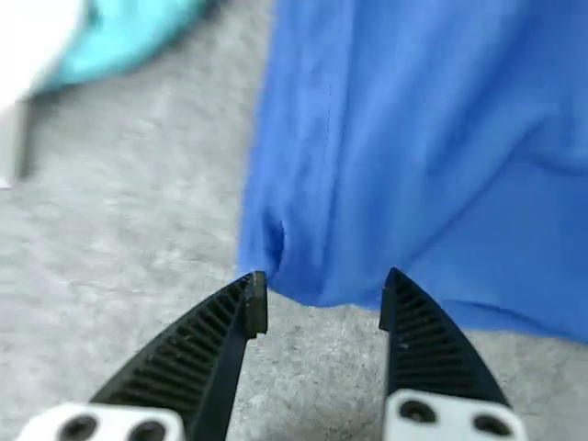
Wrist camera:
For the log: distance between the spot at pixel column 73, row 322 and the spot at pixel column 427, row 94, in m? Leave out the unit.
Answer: 0.178
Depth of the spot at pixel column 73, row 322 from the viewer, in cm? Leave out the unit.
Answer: 18.8
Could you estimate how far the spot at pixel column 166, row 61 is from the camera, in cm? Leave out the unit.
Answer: 15.6
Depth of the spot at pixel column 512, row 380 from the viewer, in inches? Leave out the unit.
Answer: 7.6
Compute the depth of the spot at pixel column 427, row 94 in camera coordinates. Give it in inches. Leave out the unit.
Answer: 6.2
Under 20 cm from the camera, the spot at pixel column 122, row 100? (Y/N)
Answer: Y
